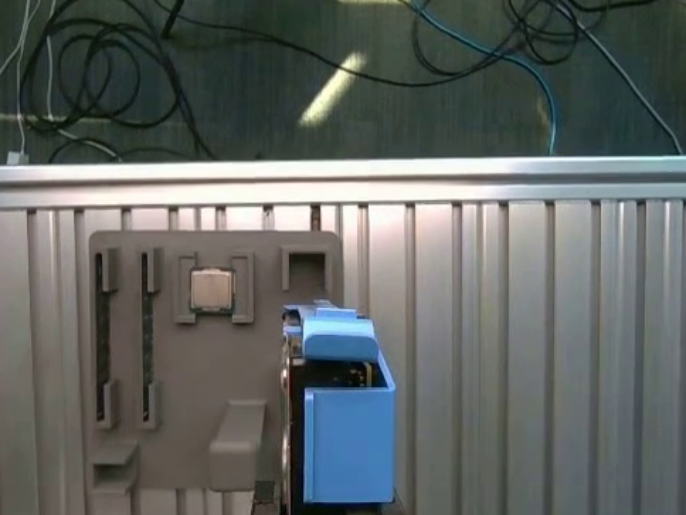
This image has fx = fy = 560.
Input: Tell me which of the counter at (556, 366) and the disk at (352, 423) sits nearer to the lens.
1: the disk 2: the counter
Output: 1: the disk
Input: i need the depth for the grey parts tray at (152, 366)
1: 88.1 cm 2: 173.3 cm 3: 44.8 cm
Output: 3: 44.8 cm
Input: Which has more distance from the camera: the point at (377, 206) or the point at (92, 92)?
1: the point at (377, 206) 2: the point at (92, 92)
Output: 2: the point at (92, 92)
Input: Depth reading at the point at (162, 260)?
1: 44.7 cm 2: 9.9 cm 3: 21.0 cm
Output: 1: 44.7 cm
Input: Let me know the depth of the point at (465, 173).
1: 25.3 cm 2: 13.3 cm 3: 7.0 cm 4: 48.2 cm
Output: 4: 48.2 cm
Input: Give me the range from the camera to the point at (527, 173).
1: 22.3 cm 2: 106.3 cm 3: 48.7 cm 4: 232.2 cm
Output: 3: 48.7 cm
